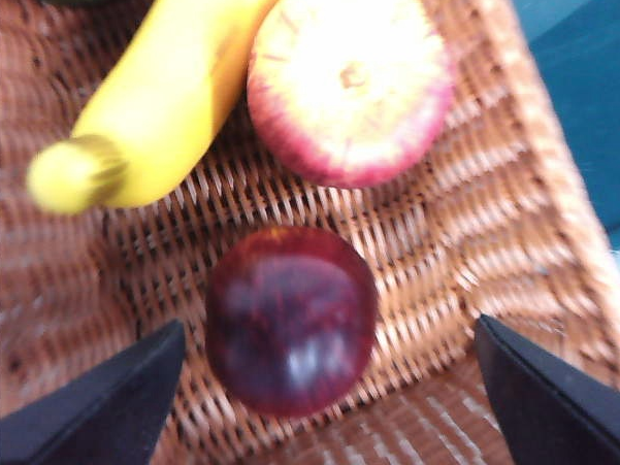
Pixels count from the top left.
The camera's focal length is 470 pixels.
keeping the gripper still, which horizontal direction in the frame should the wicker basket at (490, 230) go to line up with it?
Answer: Left
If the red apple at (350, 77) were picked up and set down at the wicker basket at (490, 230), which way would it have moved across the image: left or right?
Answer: Right
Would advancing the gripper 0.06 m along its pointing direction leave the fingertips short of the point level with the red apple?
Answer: No
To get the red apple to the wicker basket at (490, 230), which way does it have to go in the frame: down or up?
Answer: Down
